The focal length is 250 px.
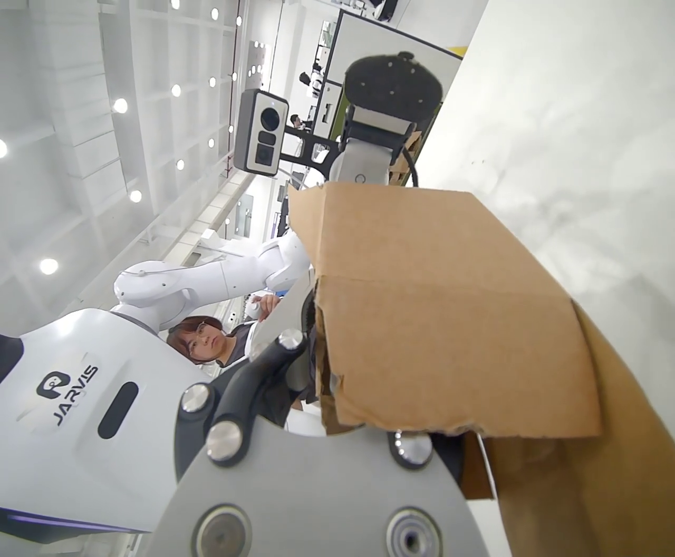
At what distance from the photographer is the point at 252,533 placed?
4.3 cm

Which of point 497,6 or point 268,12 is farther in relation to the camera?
point 268,12

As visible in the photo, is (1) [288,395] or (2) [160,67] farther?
(2) [160,67]

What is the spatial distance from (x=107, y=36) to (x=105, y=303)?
447.3 cm

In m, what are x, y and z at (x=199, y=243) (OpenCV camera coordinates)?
(-2.918, -0.521, 5.690)

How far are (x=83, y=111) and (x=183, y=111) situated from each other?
192.3cm

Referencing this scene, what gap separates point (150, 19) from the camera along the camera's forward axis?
3.89 meters

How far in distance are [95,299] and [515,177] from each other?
584.6 cm

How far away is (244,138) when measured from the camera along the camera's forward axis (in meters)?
0.21

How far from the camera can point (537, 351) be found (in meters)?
0.07

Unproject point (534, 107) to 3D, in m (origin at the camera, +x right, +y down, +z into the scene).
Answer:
(0.227, -0.172, 0.252)

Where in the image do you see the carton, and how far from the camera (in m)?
(449, 317), 0.070 m

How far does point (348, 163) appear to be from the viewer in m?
0.20

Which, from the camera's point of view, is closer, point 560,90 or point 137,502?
point 560,90

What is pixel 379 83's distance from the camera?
0.14 metres

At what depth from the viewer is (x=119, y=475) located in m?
0.27

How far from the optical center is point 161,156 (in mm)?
4991

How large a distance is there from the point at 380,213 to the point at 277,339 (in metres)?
0.06
